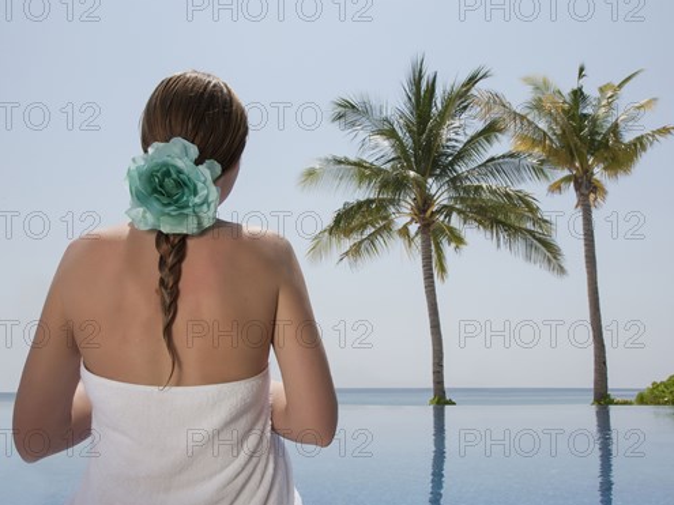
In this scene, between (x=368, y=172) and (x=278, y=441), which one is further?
(x=368, y=172)

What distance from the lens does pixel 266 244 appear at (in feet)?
3.90

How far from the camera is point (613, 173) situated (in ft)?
53.1

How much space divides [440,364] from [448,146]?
4.13 m

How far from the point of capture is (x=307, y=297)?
122 centimetres

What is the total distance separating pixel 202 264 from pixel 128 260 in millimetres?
112

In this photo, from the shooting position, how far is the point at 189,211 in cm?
116

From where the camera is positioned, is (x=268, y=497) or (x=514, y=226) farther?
(x=514, y=226)

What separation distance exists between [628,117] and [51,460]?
12536mm

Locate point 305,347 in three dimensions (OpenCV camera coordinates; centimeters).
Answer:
(-5, 14, 120)

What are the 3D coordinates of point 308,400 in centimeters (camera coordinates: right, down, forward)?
(-4, 23, 123)

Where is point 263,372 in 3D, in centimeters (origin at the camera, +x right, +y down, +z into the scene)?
(-11, 19, 123)

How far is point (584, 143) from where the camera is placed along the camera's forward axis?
16037 mm

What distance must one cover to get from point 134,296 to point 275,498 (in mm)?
376

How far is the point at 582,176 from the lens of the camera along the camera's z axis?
16.2m

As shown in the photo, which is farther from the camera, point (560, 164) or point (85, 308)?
point (560, 164)

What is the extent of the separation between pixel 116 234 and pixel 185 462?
356 mm

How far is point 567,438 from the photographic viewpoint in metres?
9.85

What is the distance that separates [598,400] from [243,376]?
1558 centimetres

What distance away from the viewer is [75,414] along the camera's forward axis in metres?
1.28

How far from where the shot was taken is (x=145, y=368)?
1176 mm
